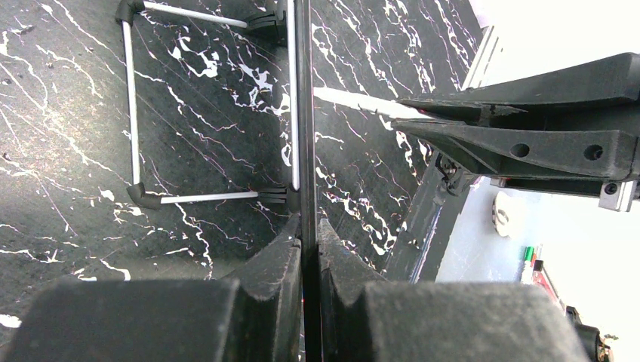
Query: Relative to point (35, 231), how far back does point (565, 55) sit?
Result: Estimated 46.5 cm.
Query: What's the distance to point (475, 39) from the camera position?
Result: It's 64.0 cm away.
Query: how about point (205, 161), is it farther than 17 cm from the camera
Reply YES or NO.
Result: YES
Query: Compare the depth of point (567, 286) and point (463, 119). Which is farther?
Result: Looks like point (567, 286).
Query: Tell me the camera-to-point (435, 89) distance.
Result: Around 53.1 cm.
